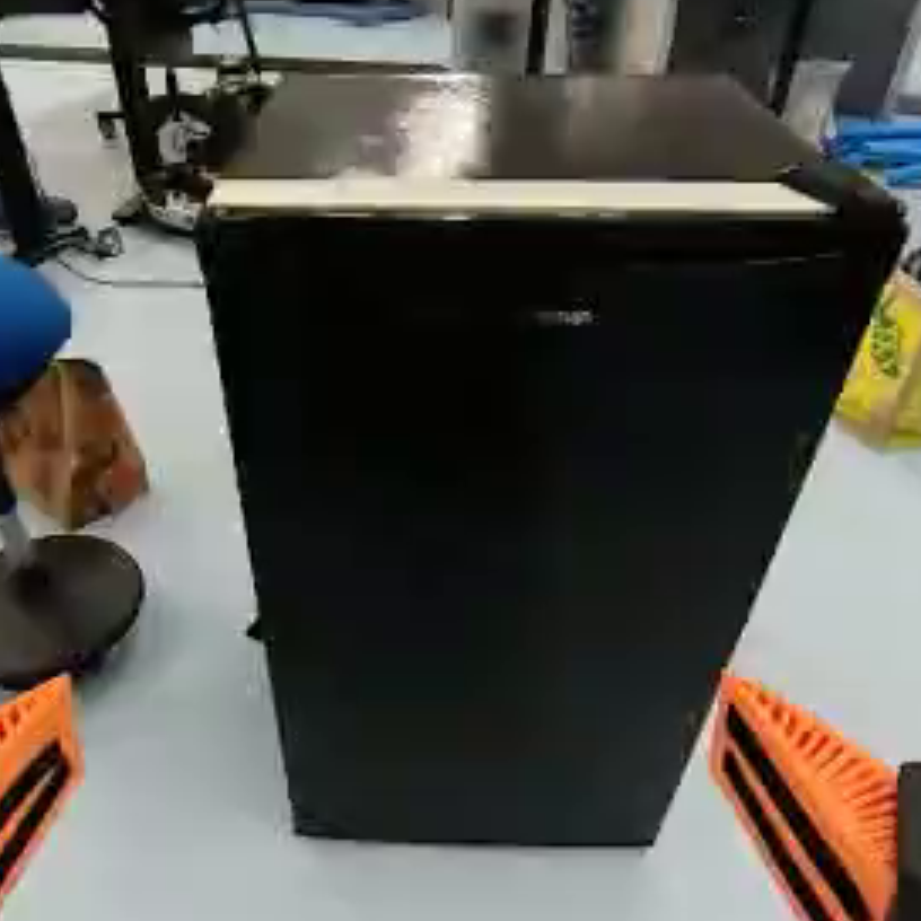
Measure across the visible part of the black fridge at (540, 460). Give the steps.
Physical size ~ 44.1 cm
Edge pixels: (235, 460), (810, 460)
Size in pixels = 810 - 235 = 575 px
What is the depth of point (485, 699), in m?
0.811
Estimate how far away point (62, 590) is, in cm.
121.9
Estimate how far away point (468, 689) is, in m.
0.802
